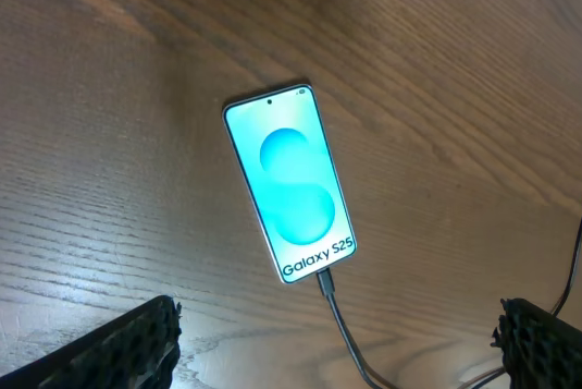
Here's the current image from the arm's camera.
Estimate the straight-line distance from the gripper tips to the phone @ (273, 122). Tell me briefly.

Straight-line range from the fingertips to the phone: 188 millimetres.

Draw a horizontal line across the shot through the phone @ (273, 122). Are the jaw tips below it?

Yes.

